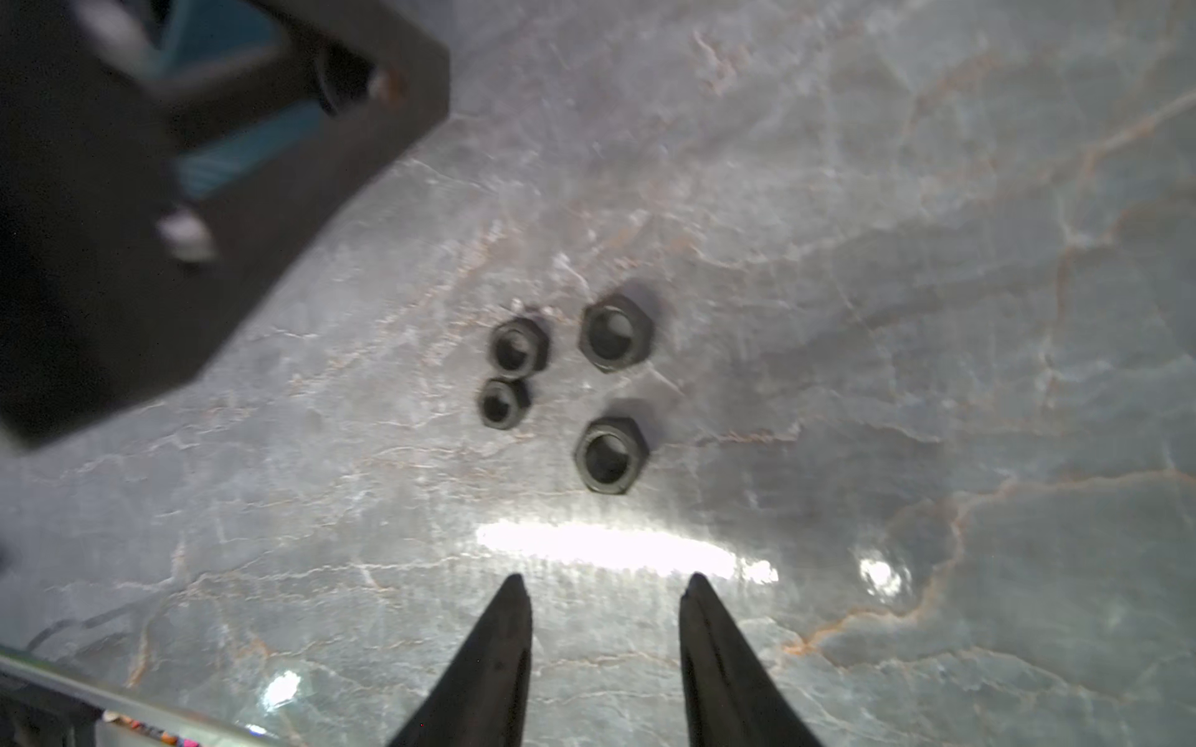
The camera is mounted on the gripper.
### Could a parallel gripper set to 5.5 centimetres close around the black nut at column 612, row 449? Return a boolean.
True

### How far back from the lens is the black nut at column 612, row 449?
It's 6 inches away.

